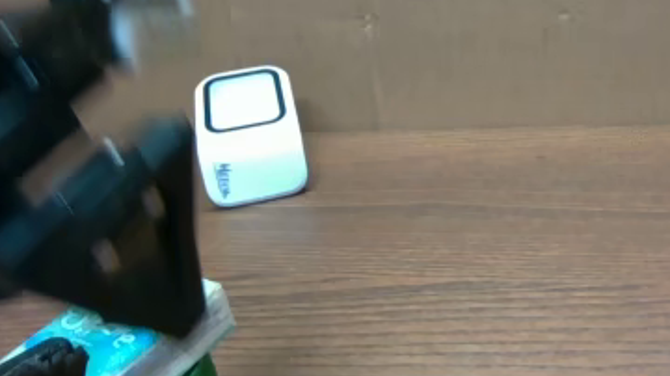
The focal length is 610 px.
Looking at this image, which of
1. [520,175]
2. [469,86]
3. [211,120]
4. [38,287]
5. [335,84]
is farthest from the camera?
[335,84]

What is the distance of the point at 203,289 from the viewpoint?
25.0 cm

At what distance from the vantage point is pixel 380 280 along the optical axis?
42.3 cm

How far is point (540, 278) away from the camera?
394 mm

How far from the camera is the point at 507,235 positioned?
44.4cm

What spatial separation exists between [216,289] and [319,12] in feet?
1.39

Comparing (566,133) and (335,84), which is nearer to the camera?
(566,133)

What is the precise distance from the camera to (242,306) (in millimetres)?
424

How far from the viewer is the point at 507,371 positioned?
33.2 centimetres

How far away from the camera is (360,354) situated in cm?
36.3

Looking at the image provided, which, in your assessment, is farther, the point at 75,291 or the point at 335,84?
the point at 335,84

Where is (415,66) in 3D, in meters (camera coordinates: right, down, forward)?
(0.085, -0.126, 0.613)

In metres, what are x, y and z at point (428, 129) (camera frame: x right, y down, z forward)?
(0.102, -0.063, 0.639)

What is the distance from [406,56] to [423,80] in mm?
31

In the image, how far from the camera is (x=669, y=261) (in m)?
0.38

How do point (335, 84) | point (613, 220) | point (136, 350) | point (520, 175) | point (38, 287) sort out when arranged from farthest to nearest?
point (335, 84)
point (520, 175)
point (613, 220)
point (136, 350)
point (38, 287)

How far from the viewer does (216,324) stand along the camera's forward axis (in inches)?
9.81

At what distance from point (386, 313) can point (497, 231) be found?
0.12 meters

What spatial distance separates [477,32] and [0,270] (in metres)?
0.51

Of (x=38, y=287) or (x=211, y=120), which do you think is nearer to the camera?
(x=38, y=287)

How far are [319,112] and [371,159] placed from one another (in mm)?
110

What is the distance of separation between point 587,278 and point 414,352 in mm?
128

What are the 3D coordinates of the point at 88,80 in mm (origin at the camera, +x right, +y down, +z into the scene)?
(-76, -34, 195)
